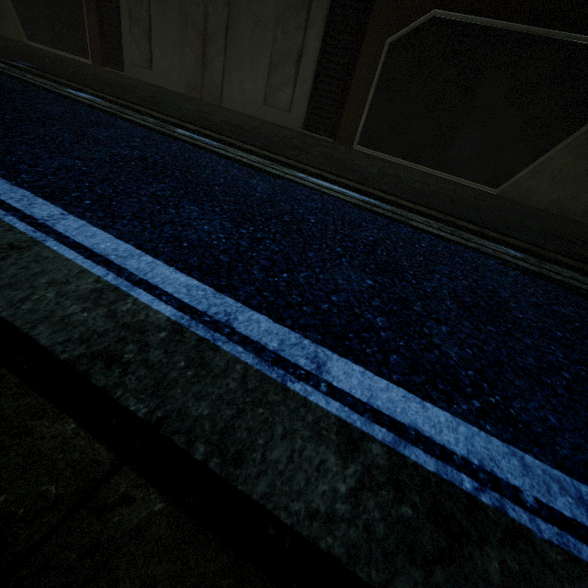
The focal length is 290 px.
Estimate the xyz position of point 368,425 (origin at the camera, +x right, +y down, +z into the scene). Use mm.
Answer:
(285, 501, 1117)

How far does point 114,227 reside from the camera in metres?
1.88

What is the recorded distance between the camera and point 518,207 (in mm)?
6770

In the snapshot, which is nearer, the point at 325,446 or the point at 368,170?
the point at 325,446

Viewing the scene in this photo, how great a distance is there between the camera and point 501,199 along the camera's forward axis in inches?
280

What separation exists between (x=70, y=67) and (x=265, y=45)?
5882 mm

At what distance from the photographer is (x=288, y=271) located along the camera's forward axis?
1939 millimetres

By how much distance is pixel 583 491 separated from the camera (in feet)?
3.61

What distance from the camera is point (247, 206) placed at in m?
2.77

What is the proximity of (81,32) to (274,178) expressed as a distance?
1409 centimetres

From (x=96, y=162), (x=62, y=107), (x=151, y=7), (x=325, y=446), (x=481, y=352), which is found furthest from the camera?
(x=151, y=7)

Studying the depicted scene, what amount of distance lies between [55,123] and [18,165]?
1785 mm

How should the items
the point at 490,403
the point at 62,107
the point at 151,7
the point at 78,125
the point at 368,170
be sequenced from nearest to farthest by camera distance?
the point at 490,403 → the point at 78,125 → the point at 62,107 → the point at 368,170 → the point at 151,7

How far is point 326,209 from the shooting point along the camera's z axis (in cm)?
329

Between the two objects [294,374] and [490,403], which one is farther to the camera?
[490,403]

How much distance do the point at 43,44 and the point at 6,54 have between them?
24.0 feet

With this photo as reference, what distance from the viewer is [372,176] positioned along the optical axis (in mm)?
5465

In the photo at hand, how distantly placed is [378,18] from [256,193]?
7.63 meters

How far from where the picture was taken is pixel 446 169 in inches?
319

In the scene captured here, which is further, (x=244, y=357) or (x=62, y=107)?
(x=62, y=107)

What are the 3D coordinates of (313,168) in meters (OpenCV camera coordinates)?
(0.33, -2.11, 4.94)

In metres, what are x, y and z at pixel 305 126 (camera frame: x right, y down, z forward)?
(0.36, -5.28, 9.26)

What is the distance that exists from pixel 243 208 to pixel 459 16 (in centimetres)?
807
